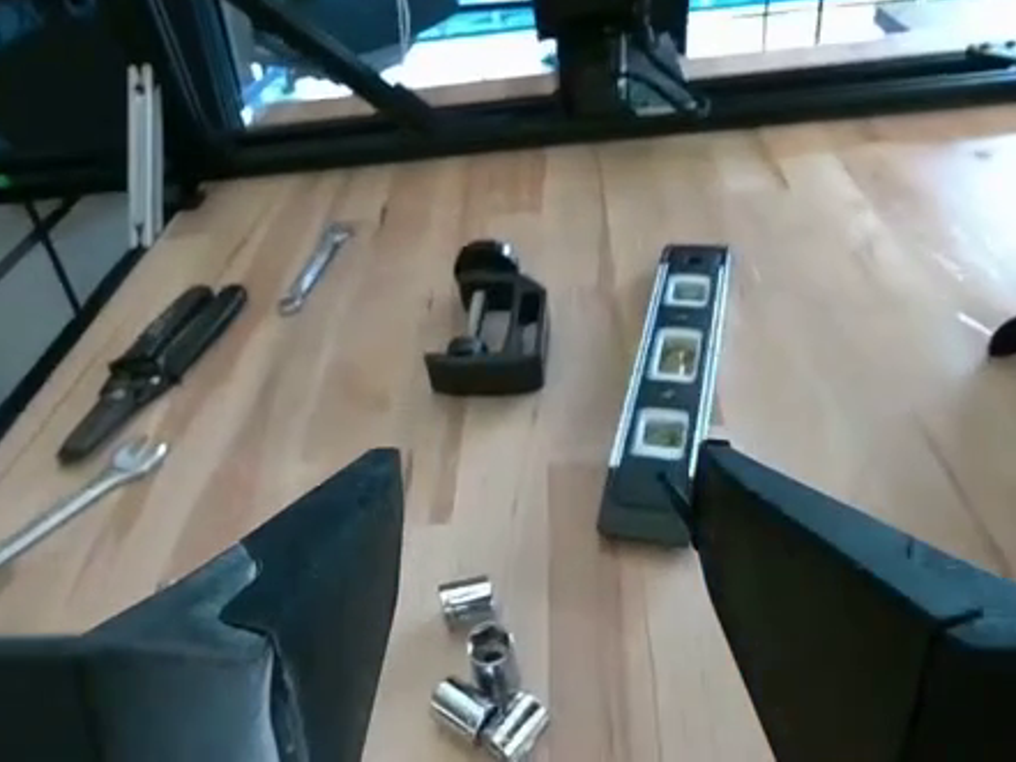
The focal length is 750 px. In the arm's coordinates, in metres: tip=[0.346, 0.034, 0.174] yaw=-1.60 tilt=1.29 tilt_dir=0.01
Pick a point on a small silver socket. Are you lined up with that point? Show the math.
Small silver socket: at (505, 728)
Spot straight below the gripper: below the image
Offset right in the image ~ -0.027 m
Offset up in the image ~ 0.051 m
Image right, in the arm's axes = (cos(yaw), sin(yaw)) = (cos(-1.60), sin(-1.60)) = (-0.029, -1.000)
Image up, in the arm's axes = (-sin(yaw), cos(yaw)) = (1.000, -0.029)
Move = offset right * image right + offset up * image up = -0.027 * (-0.029, -1.000) + 0.051 * (1.000, -0.029) = (0.052, 0.026) m
New position = tip + move = (0.346, 0.034) + (0.052, 0.026) = (0.398, 0.060) m
Length of the move = sqrt(0.052**2 + 0.026**2) = 0.058 m
Lined up (within 0.02 m)? 0.058 >= 0.02, so no
